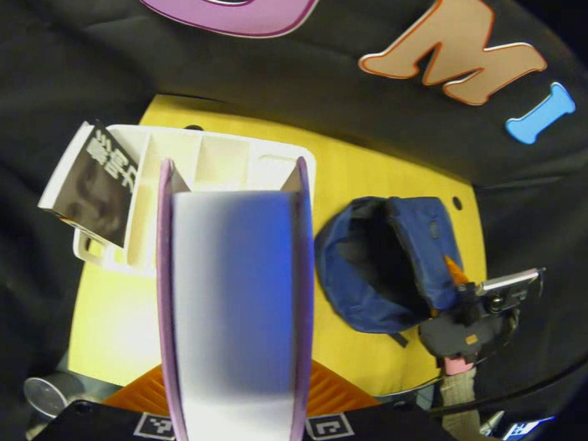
Give me the depth of pixel (147,267). 43.0 cm.
How far away from the viewer does the blue schoolbag sit? 57.5 cm.
